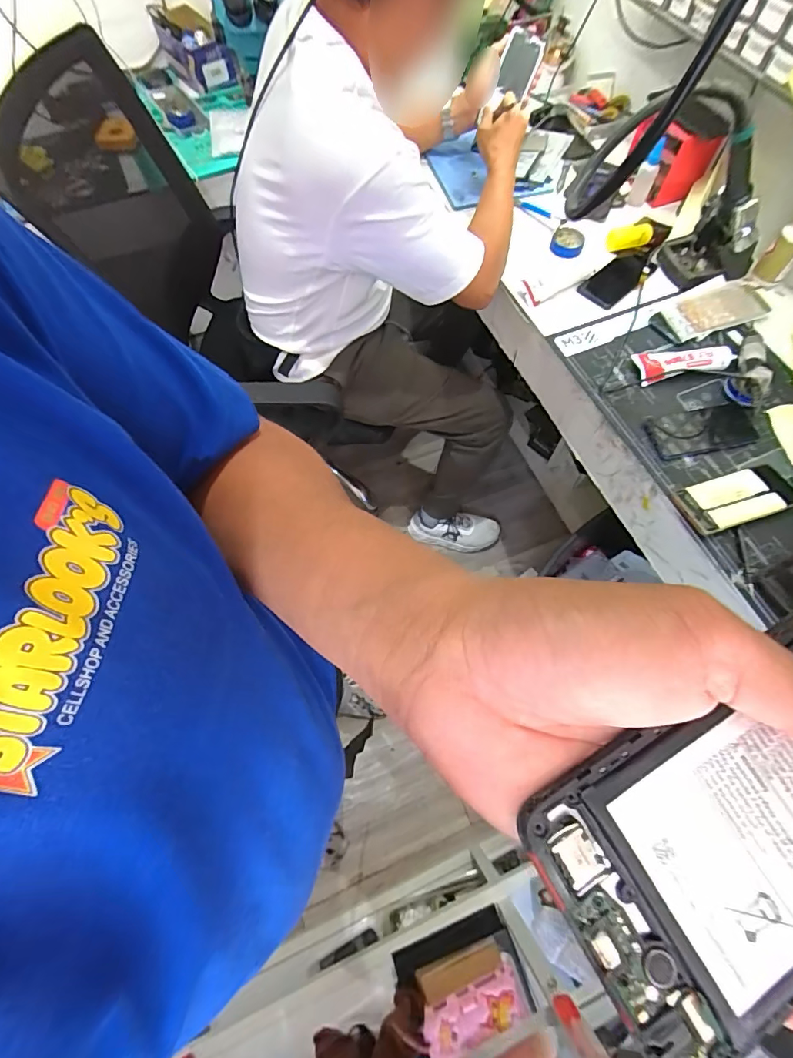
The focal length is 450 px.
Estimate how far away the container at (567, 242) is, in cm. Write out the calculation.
Edges: (550, 243), (584, 243)
Physical span ≈ 6.6 cm
Span in the image = 584 - 550 = 34 px
Depth = focal length · physical span / span in the image = 450 · 6.6 / 34 = 87.4 cm
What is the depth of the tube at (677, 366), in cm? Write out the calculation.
Edges: (637, 371), (735, 355)
Physical span ≈ 16.1 cm
Span in the image = √((735 - 637)² + (371 - 355)²) = 99 px
Depth = focal length · physical span / span in the image = 450 · 16.1 / 99 = 73.2 cm
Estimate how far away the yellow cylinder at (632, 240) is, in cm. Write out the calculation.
Edges: (605, 243), (653, 233)
Physical span ≈ 9.5 cm
Span in the image = √((653 - 605)² + (243 - 233)²) = 49 px
Depth = focal length · physical span / span in the image = 450 · 9.5 / 49 = 87.2 cm
